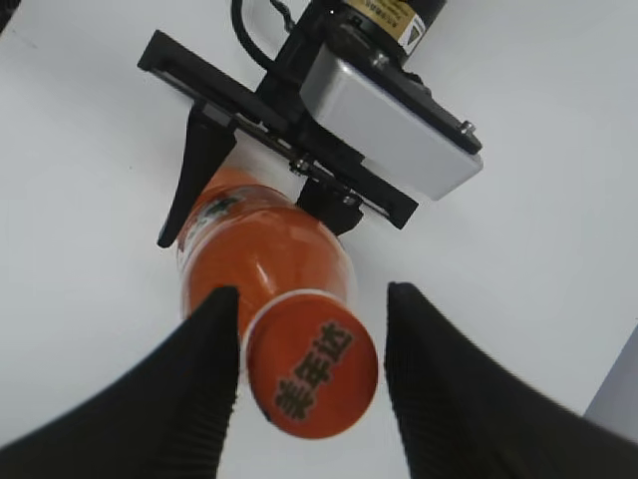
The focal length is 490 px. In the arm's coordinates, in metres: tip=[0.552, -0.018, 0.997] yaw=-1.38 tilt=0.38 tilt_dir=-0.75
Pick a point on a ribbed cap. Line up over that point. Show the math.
Ribbed cap: pixel (311, 376)
Spot straight below the gripper: (316, 325)
Gap right in the image ≈ -0.007 m
Gap up in the image ≈ -0.004 m
Image right, in the arm's axes = (cos(yaw), sin(yaw)) = (cos(-1.38), sin(-1.38)) = (0.190, -0.982)
Image up, in the arm's axes = (-sin(yaw), cos(yaw)) = (0.982, 0.190)
Move = gap right · image right + gap up · image up = -0.007 · (0.190, -0.982) + (-0.004) · (0.982, 0.190) = (-0.005, 0.006) m
Goal = tip + move = (0.552, -0.018) + (-0.005, 0.006) = (0.547, -0.012) m
Distance to move = √((-0.005)² + 0.006²) = 0.008 m
Lined up before moving (within 0.02 m)? 0.008 < 0.02, so yes
